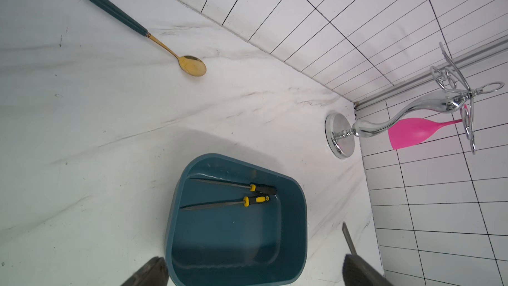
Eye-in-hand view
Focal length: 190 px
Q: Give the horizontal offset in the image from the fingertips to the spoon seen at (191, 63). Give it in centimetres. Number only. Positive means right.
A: -11
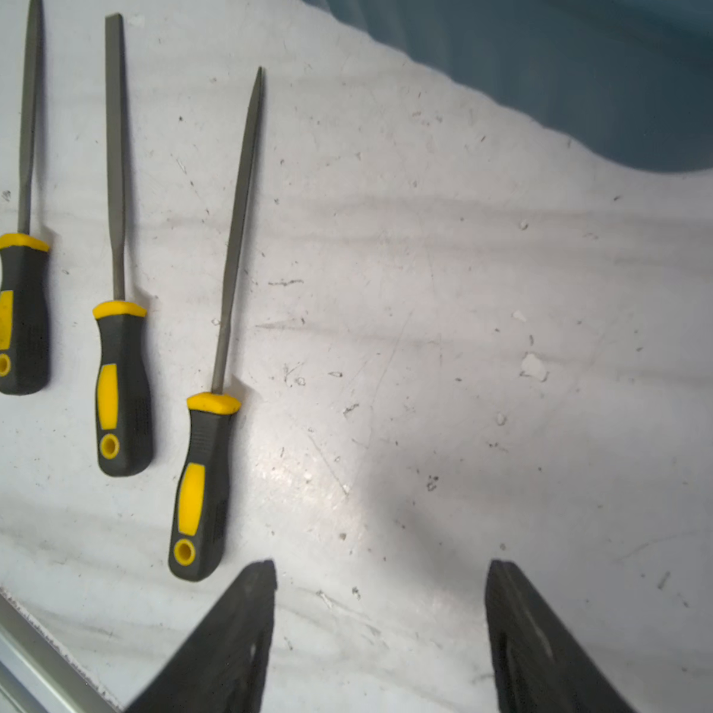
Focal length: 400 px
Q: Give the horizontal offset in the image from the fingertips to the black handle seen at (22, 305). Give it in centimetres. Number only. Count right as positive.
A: -15
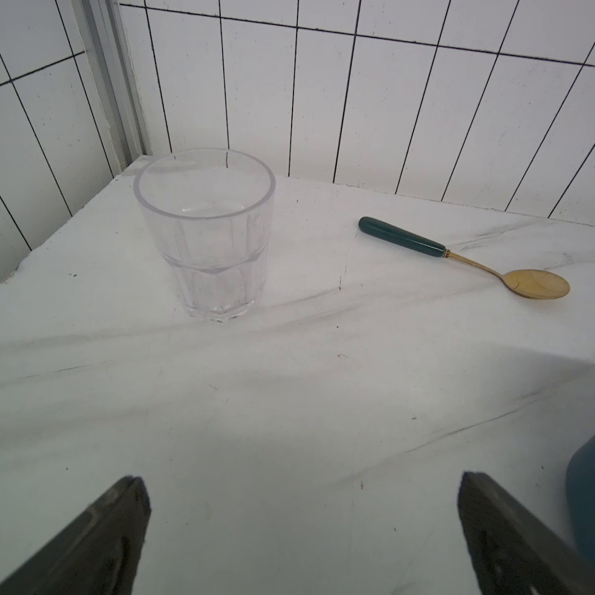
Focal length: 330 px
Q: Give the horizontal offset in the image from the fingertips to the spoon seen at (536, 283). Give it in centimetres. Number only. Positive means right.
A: +21
